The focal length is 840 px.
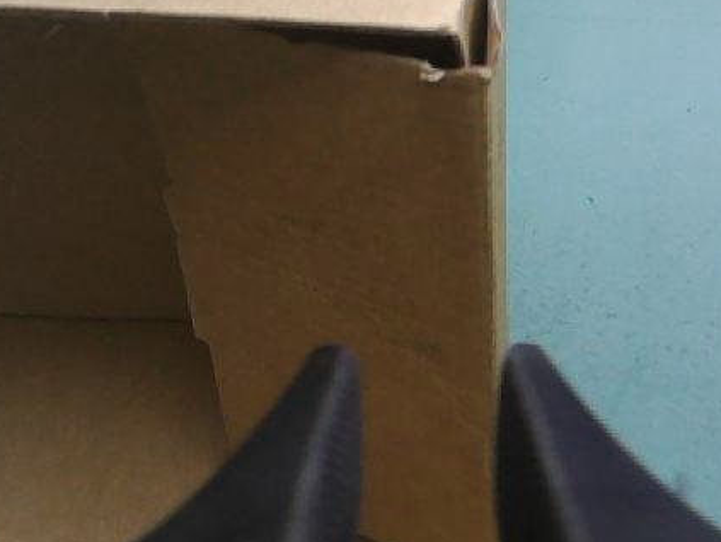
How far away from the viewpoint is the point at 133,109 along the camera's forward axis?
0.261 m

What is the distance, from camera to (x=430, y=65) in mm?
156

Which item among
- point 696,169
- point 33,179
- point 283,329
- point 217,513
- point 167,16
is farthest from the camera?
point 696,169

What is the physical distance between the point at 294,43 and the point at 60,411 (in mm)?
227

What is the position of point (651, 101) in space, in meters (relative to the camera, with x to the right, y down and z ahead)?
(0.154, -0.089, 0.431)

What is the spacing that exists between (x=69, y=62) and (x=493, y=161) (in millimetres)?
143

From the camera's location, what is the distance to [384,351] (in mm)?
217

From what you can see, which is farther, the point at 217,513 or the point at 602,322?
the point at 602,322

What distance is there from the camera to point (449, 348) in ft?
0.677

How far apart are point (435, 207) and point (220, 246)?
0.064m

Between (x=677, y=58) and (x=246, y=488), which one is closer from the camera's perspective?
(x=246, y=488)

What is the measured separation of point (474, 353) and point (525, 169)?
220 millimetres

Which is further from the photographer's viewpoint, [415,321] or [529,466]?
[415,321]

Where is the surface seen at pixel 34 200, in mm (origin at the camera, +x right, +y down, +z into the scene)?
(-114, -25, 304)

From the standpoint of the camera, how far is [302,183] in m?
0.188

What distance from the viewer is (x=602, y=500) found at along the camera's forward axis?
3.19 inches

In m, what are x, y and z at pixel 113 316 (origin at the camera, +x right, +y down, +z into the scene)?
(-0.103, 0.018, 0.364)

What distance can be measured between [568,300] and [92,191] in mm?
192

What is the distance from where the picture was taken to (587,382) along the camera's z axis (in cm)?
32.7

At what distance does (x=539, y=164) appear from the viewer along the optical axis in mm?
407

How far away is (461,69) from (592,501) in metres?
0.094

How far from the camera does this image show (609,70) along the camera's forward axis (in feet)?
1.479

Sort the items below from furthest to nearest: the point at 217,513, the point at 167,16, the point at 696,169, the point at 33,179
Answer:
1. the point at 696,169
2. the point at 33,179
3. the point at 167,16
4. the point at 217,513
